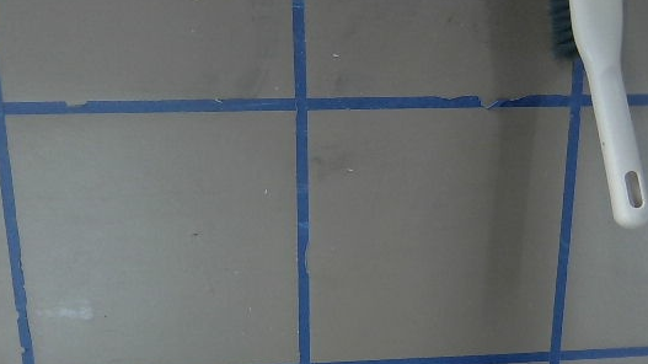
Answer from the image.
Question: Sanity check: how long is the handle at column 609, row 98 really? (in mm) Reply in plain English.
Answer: The estimated length of the handle at column 609, row 98 is 121 mm.

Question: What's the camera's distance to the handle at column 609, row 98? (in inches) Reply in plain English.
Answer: Seen from the camera, the handle at column 609, row 98 lies at a depth of 16.9 in.

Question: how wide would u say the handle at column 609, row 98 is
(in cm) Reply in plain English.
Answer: The estimated width of the handle at column 609, row 98 is 2.3 cm.

